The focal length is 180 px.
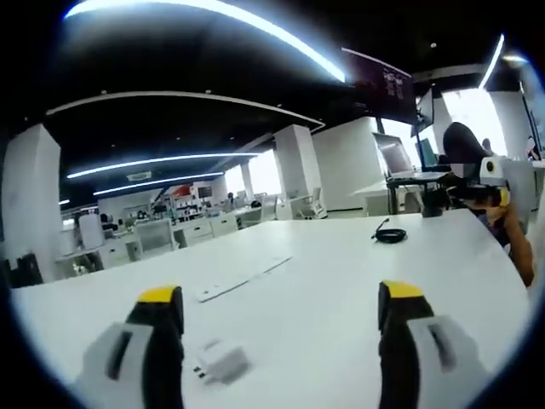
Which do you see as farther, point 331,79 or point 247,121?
point 247,121

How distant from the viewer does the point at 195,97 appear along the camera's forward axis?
2473mm

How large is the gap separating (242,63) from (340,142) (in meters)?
3.600

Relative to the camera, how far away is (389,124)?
363.2 centimetres

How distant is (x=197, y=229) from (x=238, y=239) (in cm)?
158.3

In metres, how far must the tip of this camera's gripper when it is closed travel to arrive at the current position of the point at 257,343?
0.155

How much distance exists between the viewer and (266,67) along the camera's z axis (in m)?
2.236

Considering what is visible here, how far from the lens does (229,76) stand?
2222 millimetres

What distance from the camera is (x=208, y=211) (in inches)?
124.79

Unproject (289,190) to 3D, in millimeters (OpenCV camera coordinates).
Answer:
(365, -363, 4794)

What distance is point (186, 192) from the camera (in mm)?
5817

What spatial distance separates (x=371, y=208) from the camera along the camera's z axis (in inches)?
83.32

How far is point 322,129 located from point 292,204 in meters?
2.739

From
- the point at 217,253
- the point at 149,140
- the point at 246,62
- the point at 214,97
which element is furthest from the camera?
the point at 149,140

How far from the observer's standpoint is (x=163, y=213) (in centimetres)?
508.4

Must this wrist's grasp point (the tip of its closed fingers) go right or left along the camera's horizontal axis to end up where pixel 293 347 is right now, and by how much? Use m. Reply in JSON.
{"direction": "right", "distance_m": 0.024}

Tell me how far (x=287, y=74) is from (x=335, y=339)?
3353mm

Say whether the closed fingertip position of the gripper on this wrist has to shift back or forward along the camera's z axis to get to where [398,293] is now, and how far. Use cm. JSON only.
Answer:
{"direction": "back", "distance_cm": 4.4}

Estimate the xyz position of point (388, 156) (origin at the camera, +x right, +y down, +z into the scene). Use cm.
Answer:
(55.2, -23.3, 73.4)

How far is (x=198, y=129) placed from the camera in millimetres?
3689

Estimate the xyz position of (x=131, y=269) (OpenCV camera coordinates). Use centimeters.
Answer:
(-62.2, 28.2, 54.4)

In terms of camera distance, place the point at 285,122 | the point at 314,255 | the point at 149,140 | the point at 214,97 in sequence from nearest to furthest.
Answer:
the point at 314,255, the point at 214,97, the point at 149,140, the point at 285,122

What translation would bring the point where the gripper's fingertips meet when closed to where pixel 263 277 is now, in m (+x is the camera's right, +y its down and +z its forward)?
(-0.028, 0.128, 0.287)

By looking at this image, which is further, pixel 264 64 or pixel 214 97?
pixel 214 97

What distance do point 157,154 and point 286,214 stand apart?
383.5 cm

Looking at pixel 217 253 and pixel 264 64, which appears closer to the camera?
pixel 217 253

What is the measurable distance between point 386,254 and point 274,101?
378.3cm
